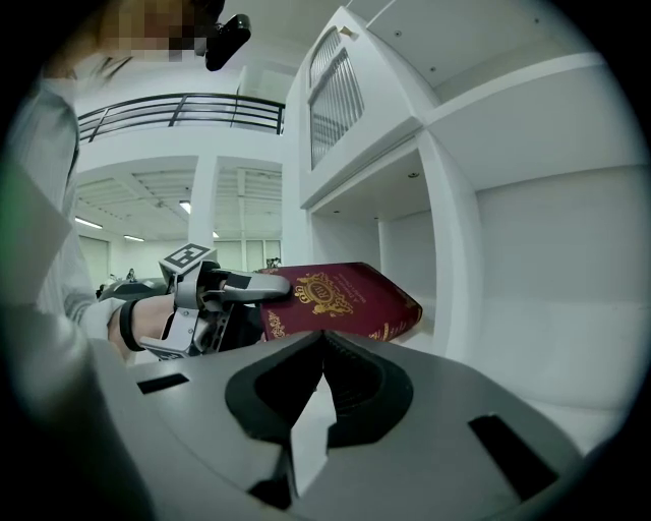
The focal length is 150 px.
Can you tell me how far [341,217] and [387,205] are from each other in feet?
0.38

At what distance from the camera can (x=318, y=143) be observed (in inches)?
11.04

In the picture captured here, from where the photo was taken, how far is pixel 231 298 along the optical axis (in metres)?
0.16

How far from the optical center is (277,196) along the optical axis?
9.331 ft

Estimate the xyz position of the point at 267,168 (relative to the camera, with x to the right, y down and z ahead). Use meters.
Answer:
(-0.743, -1.137, 1.714)

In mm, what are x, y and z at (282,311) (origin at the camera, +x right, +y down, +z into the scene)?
(-46, 56, 154)

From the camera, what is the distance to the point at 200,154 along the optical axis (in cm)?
120.1

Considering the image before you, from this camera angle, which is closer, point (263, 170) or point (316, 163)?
point (316, 163)

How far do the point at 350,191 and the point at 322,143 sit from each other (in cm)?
13.4

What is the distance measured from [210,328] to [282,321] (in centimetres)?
9.0

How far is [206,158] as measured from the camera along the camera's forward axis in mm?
1238

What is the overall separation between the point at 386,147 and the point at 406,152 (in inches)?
1.08

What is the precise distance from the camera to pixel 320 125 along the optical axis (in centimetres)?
27.0

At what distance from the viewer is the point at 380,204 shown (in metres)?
0.29

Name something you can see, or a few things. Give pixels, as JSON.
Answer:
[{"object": "book", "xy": [340, 297]}]

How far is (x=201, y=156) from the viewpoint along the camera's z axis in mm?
1209

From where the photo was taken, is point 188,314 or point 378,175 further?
point 378,175

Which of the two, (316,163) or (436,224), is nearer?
(436,224)
